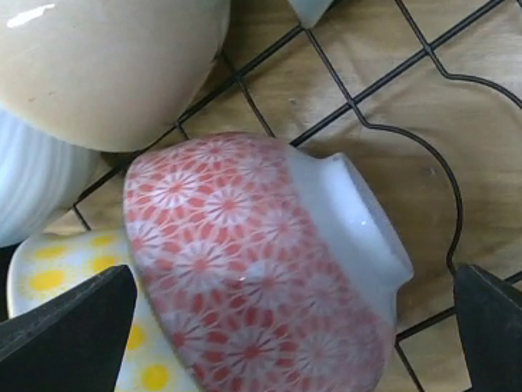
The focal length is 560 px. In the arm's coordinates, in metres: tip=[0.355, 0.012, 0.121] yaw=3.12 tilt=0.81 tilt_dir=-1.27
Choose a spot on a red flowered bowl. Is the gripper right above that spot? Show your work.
Red flowered bowl: at (273, 265)
Going straight down, the gripper lands at: (291, 279)
Error right in the picture ~ -0.004 m
Error up in the picture ~ 0.004 m
Picture right, in the arm's axes = (cos(yaw), sin(yaw)) = (cos(3.12), sin(3.12)) = (-1.000, 0.022)
Picture up, in the arm's axes = (-sin(yaw), cos(yaw)) = (-0.022, -1.000)
Move = error right * picture right + error up * picture up = -0.004 * (-1.000, 0.022) + 0.004 * (-0.022, -1.000) = (0.004, -0.004) m
Target = tip + move = (0.355, 0.012) + (0.004, -0.004) = (0.359, 0.008) m
Distance to move = sqrt(0.004**2 + (-0.004)**2) = 0.006 m
Lined up (within 0.02 m)? 0.006 < 0.02, so yes
